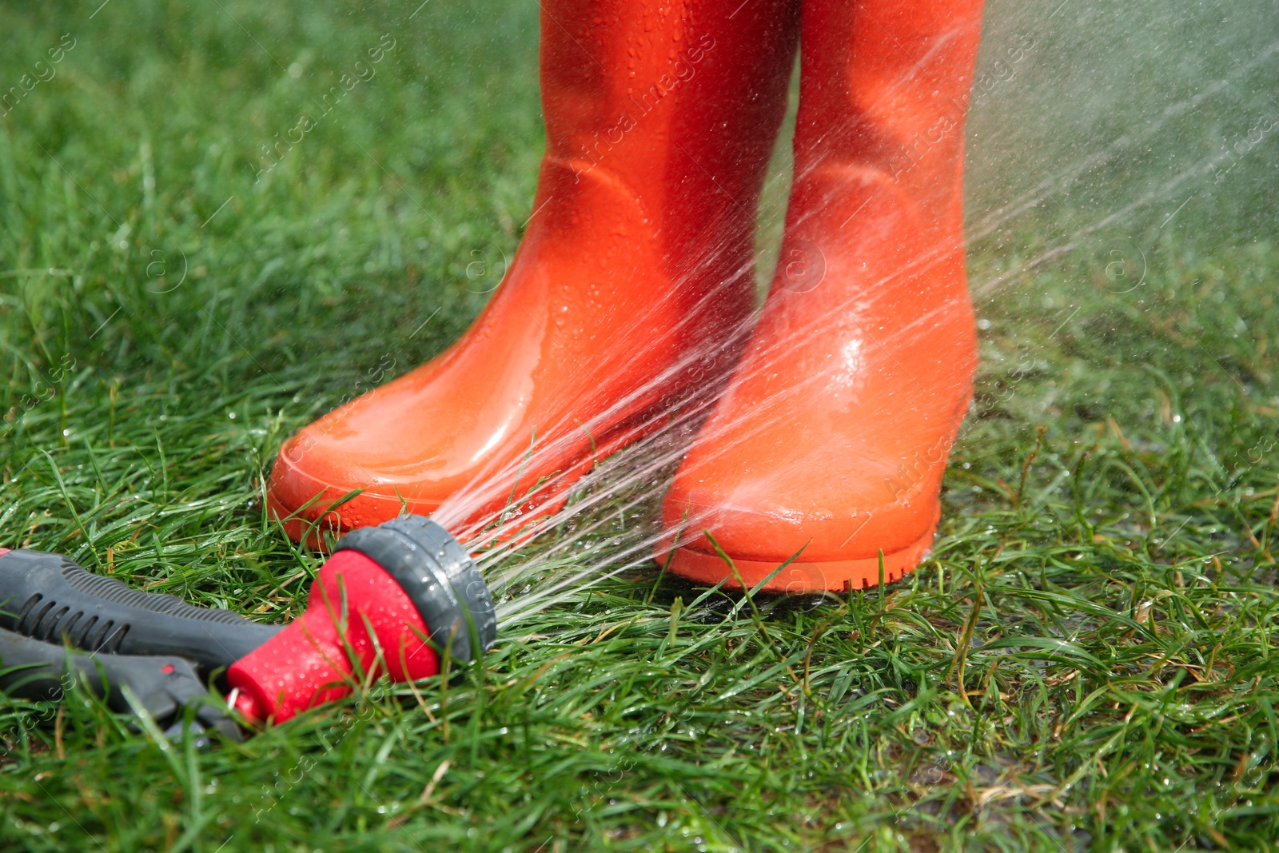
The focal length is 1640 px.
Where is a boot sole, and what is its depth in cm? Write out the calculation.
Pixel: (801, 569)
Endpoints: (671, 571), (926, 554)
Span in the image = sqrt((926 - 671)^2 + (571 - 554)^2) = 256 px
Actual span ≈ 9.0 cm
Depth = focal length * actual span / span in the image = 1640 * 9.0 / 256 = 57.7 cm
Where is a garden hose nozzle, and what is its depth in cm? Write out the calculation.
Pixel: (372, 620)
Endpoints: (234, 699), (472, 562)
Span in the image = sqrt((472 - 234)^2 + (699 - 562)^2) = 275 px
Actual span ≈ 8.4 cm
Depth = focal length * actual span / span in the image = 1640 * 8.4 / 275 = 50.1 cm
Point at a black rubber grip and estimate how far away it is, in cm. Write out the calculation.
Pixel: (434, 581)
Endpoints: (380, 524), (492, 645)
Span in the image = sqrt((492 - 380)^2 + (645 - 524)^2) = 165 px
Actual span ≈ 5.0 cm
Depth = focal length * actual span / span in the image = 1640 * 5.0 / 165 = 49.7 cm
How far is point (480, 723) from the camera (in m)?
0.508
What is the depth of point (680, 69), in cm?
61.9
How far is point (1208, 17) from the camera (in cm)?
61.3
